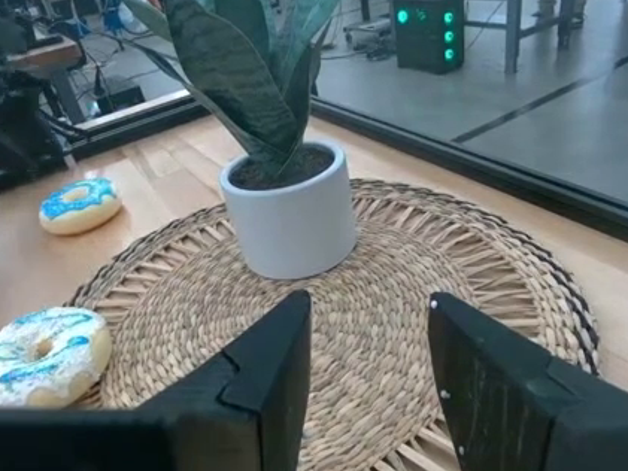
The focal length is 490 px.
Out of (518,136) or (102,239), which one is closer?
(102,239)

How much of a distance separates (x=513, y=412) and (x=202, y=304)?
1.041 ft

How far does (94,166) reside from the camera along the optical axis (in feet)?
2.187

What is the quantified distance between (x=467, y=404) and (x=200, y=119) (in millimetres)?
737

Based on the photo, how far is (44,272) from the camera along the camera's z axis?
0.451m

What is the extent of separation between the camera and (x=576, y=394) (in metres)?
0.063

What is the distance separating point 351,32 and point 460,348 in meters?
3.937

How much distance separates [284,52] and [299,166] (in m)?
0.082

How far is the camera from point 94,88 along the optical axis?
2927 millimetres

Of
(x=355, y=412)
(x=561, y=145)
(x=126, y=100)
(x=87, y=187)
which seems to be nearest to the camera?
(x=355, y=412)

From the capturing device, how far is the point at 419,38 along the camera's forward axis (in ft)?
9.577

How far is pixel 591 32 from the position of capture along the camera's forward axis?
326.5 cm

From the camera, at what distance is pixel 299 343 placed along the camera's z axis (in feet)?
0.291

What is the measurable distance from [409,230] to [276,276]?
117 millimetres

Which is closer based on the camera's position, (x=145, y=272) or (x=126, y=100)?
(x=145, y=272)

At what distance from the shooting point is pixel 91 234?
1.626ft

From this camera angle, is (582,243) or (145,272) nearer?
(582,243)

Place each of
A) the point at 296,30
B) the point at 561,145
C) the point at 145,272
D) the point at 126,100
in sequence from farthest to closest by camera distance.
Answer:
the point at 126,100 → the point at 561,145 → the point at 145,272 → the point at 296,30

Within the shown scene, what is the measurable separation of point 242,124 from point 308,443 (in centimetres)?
20.0

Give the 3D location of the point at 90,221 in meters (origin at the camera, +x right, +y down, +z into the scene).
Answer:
(-0.230, -0.015, 0.497)

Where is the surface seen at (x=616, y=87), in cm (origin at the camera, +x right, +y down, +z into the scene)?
(155.8, -76.4, 242.4)

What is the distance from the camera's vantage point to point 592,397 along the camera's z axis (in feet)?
0.203

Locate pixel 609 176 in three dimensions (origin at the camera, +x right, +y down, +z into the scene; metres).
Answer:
(1.097, -0.219, 1.749)
